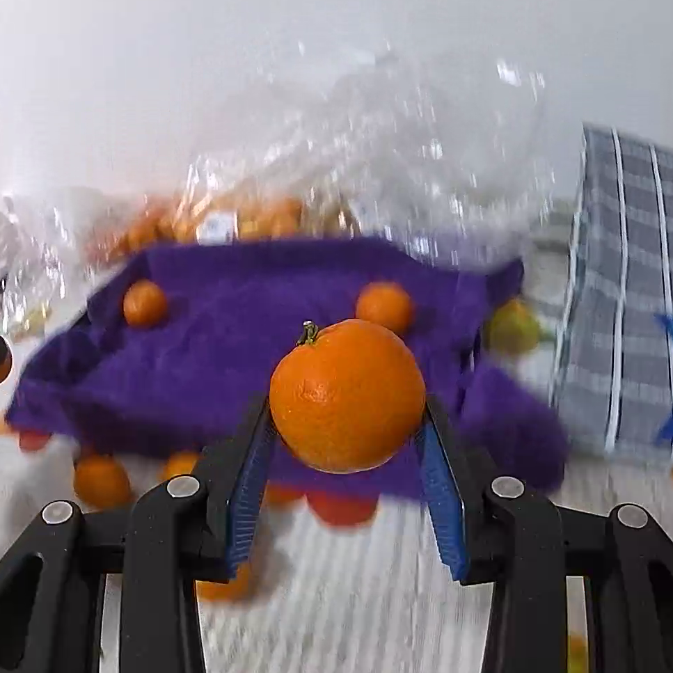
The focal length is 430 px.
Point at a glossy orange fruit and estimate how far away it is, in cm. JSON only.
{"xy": [346, 399], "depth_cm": 9.7}
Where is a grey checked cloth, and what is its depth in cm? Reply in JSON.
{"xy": [671, 239], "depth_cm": 26.8}
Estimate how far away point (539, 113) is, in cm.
27.2
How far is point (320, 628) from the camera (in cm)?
14.6
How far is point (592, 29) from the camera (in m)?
0.363
